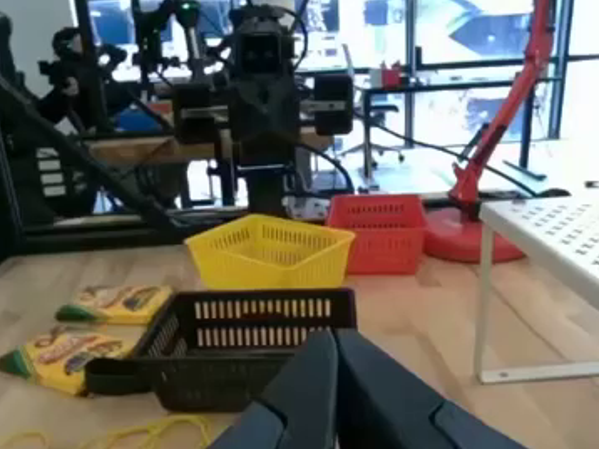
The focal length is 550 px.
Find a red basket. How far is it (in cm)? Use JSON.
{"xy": [382, 240], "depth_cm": 59.6}
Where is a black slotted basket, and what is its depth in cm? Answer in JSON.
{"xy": [221, 339], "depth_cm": 47.0}
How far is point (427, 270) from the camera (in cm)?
61.7
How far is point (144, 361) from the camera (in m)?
0.381
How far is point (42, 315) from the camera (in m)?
0.562
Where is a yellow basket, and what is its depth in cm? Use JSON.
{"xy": [255, 238], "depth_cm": 63.1}
